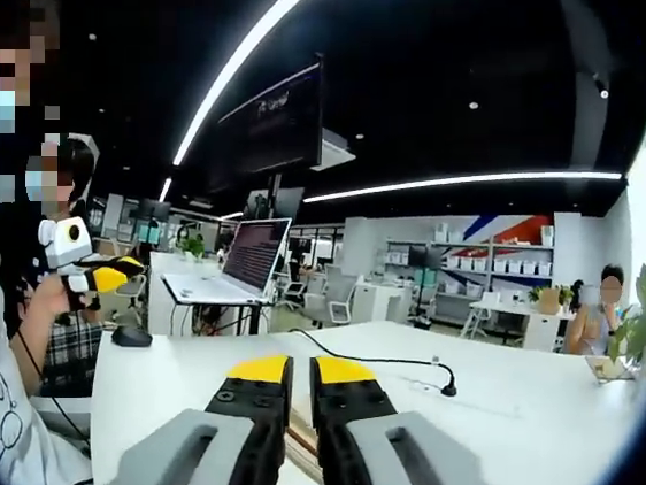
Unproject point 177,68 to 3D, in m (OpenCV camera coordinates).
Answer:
(-1.566, -1.983, 1.824)

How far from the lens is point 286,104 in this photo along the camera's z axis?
2.224 ft

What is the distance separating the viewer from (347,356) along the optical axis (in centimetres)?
59.2

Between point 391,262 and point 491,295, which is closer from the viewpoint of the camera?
point 491,295

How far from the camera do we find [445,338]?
2.830ft

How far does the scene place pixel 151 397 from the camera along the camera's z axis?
0.241m

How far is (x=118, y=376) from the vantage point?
0.248 metres

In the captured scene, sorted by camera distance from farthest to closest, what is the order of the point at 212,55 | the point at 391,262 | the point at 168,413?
the point at 391,262, the point at 212,55, the point at 168,413

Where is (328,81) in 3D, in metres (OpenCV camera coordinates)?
(0.092, -1.751, 2.216)

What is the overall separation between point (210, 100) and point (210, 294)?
8.111 feet

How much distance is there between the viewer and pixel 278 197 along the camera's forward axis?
2042 millimetres

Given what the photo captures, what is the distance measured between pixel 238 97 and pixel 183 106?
0.897 metres

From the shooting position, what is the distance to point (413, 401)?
37.5 cm

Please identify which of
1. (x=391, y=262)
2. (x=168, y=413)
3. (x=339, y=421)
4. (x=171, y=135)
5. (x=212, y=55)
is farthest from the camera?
(x=391, y=262)

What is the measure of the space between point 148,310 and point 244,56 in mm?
2322

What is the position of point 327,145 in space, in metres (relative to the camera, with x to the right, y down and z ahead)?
(0.070, -1.309, 3.096)

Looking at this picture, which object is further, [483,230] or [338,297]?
[483,230]

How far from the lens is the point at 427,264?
3.614 m

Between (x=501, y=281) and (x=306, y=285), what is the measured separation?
3.816 meters

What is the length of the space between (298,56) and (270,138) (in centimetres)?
187.9

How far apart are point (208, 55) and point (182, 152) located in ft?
7.768

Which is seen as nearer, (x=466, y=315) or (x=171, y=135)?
(x=171, y=135)

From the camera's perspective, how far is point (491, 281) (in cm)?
386.8
